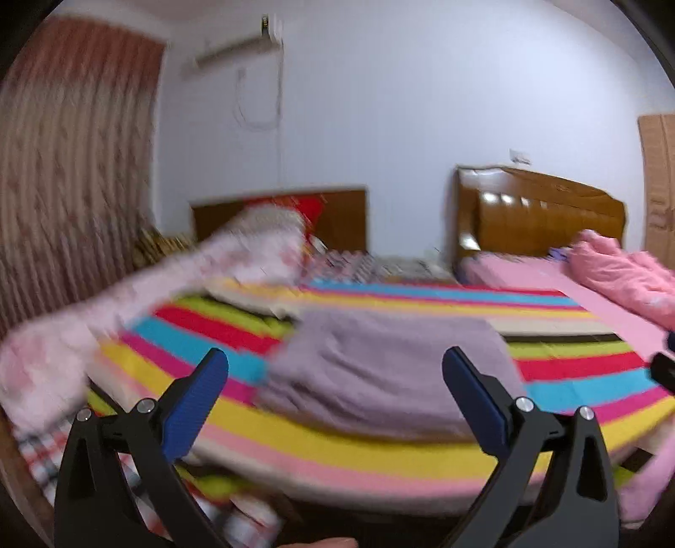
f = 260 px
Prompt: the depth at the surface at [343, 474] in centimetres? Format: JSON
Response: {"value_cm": 20}

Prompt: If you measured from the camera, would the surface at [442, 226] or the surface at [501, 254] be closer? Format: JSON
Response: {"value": "surface at [501, 254]"}

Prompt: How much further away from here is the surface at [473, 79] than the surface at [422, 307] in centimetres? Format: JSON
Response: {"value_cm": 78}

